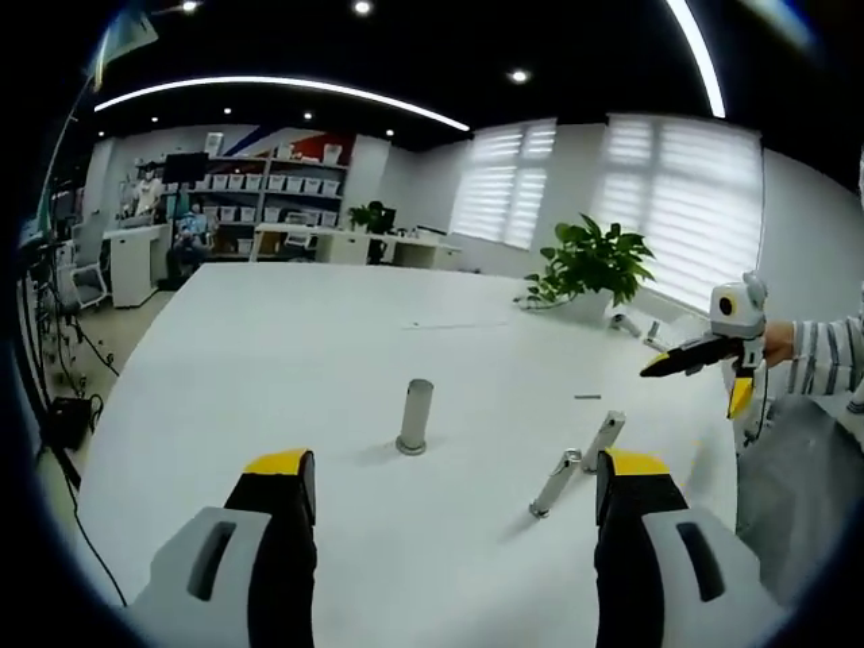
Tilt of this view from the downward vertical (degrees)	71
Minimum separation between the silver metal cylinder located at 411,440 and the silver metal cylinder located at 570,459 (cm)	10.2
